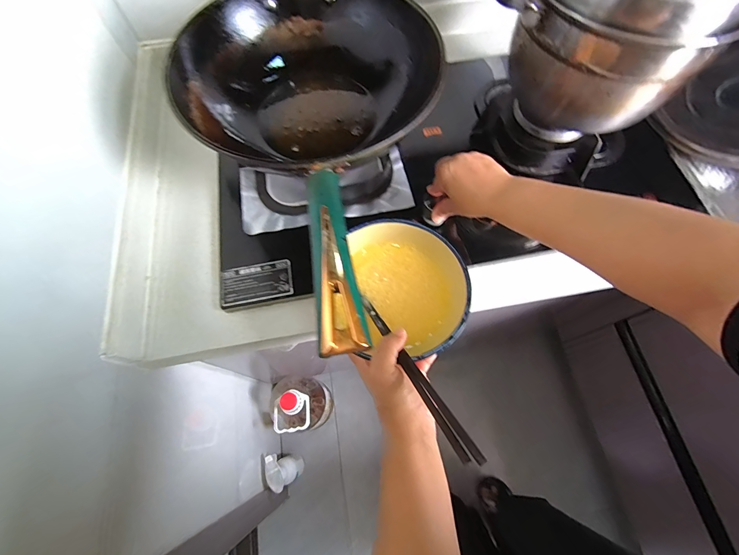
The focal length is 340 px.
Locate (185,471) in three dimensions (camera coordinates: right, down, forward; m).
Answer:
(-0.326, 0.342, 0.596)

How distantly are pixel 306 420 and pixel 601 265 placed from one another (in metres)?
0.79

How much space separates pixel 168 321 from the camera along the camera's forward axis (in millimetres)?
514

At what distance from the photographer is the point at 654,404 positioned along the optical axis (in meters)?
0.83

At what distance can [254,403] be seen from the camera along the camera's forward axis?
3.245 feet

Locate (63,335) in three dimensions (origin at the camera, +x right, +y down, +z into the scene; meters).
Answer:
(-0.350, 0.066, 0.386)

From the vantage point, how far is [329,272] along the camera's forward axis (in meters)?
0.28

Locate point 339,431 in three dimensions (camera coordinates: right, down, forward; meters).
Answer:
(-0.113, 0.574, 1.256)

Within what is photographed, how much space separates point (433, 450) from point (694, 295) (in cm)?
26.0

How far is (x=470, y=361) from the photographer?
4.316 ft

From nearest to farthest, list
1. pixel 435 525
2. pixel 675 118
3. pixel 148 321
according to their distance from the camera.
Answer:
pixel 435 525
pixel 148 321
pixel 675 118

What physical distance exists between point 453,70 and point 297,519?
1.42m

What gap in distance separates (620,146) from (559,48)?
265 millimetres

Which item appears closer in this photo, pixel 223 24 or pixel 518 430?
pixel 223 24

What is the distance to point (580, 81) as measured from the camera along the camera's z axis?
43.0 centimetres

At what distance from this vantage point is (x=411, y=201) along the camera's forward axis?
0.55 meters

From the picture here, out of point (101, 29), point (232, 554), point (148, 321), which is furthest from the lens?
point (232, 554)

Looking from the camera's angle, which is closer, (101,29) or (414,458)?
(414,458)

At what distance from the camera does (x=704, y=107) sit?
656 mm

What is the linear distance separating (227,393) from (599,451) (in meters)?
1.14

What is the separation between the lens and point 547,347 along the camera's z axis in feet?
3.94

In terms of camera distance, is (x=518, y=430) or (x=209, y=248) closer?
(x=209, y=248)

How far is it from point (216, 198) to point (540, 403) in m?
1.22
